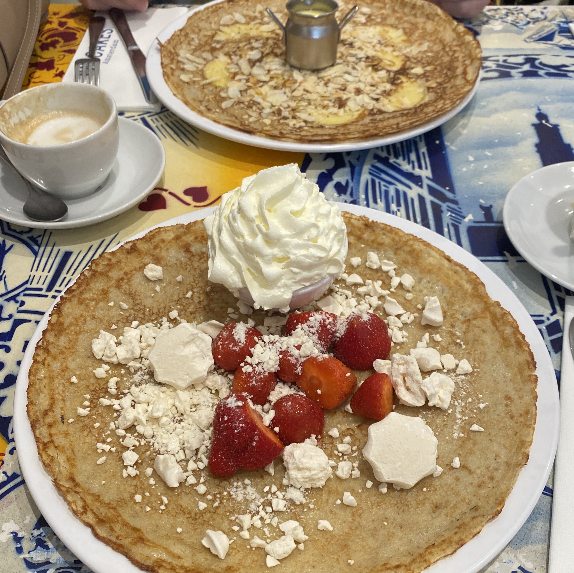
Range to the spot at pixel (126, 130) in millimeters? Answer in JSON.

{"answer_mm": 620}

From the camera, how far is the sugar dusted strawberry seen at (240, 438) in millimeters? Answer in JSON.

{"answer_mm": 448}

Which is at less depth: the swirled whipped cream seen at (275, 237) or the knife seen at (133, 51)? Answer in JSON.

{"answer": "swirled whipped cream"}

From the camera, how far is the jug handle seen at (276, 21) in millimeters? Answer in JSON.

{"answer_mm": 675}

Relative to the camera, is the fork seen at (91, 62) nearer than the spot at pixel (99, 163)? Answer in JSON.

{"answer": false}

